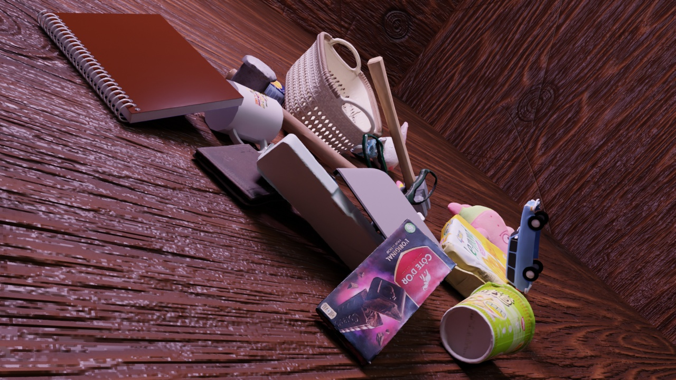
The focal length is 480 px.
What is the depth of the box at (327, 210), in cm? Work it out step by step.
Endpoints: (269, 146), (371, 252)
Real size ≈ 18.3 cm
Apparent size = sqrt((371 - 269)^2 + (252 - 146)^2) = 147 px
Depth = focal length * real size / apparent size = 480 * 18.3 / 147 = 59.8 cm
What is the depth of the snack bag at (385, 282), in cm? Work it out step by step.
Endpoints: (343, 340), (440, 247)
Real size ≈ 13.8 cm
Apparent size = sqrt((440 - 343)^2 + (340 - 247)^2) = 134 px
Depth = focal length * real size / apparent size = 480 * 13.8 / 134 = 49.4 cm
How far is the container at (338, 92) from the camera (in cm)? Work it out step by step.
Endpoints: (294, 62), (381, 134)
Real size ≈ 22.3 cm
Apparent size = sqrt((381 - 294)^2 + (134 - 62)^2) = 113 px
Depth = focal length * real size / apparent size = 480 * 22.3 / 113 = 94.7 cm
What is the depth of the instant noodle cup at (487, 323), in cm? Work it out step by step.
Endpoints: (440, 322), (535, 322)
Real size ≈ 12.3 cm
Apparent size = 535 - 440 = 95 px
Depth = focal length * real size / apparent size = 480 * 12.3 / 95 = 62.1 cm
